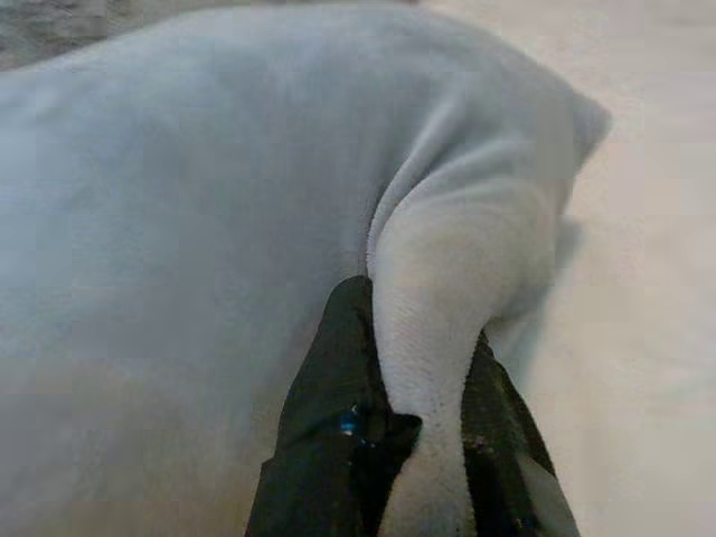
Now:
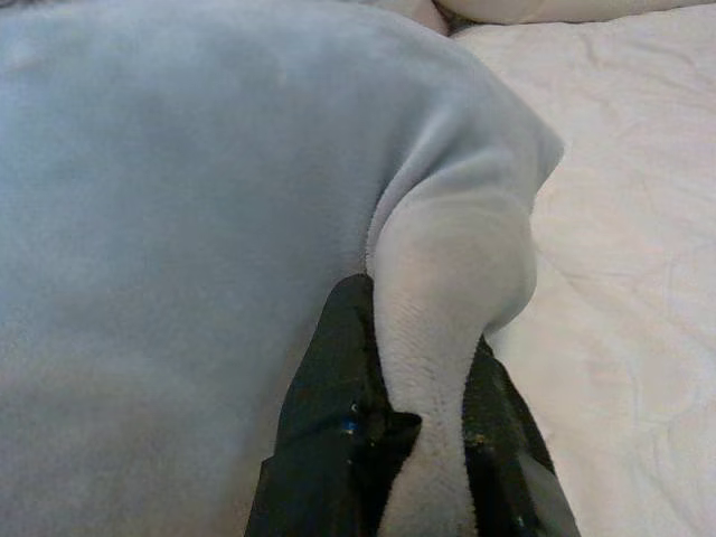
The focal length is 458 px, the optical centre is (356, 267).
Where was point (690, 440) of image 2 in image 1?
[606, 272]
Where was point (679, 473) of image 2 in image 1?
[591, 292]
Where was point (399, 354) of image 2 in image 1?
moved
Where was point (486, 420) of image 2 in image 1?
on the gripper
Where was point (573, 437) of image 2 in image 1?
hidden
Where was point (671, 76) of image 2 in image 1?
out of view
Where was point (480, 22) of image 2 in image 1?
out of view
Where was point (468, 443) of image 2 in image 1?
on the gripper
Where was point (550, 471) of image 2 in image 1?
on the gripper
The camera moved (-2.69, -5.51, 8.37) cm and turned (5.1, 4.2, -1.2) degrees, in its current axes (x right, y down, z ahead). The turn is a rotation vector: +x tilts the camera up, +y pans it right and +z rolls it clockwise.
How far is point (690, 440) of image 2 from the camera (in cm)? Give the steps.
Match in image 1: (606, 272)
Lens distortion: small
With the camera's turn undone = (606, 272) rotated by (-5.1, -4.2, 1.2) degrees = (565, 317)
Parallax in x = 565 − 690 = -125 px
Pixels from centre = 565 − 356 = 209 px
Depth = (focal length × move right − pixels from centre × move ahead) ÷ parallax = (458 × (-2.69) − 209 × 8.37) ÷ (-125) = (-1232.02 − 1749.33) ÷ (-125) = -2981.35 ÷ (-125) = 23.9 cm
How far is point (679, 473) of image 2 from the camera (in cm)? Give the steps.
Match in image 1: (591, 292)
Lens distortion: small
With the camera's turn undone = (591, 292) rotated by (-5.1, -4.2, 1.2) degrees = (551, 336)
Parallax in y = 336 − 473 = -137 px
Pixels from centre = 336 − 267 = 69 px
Depth = (focal length × move down − pixels from centre × move ahead) ÷ parallax = (458 × (-5.51) − 69 × 8.37) ÷ (-137) = (-2523.58 − 577.53) ÷ (-137) = -3101.11 ÷ (-137) = 22.6 cm
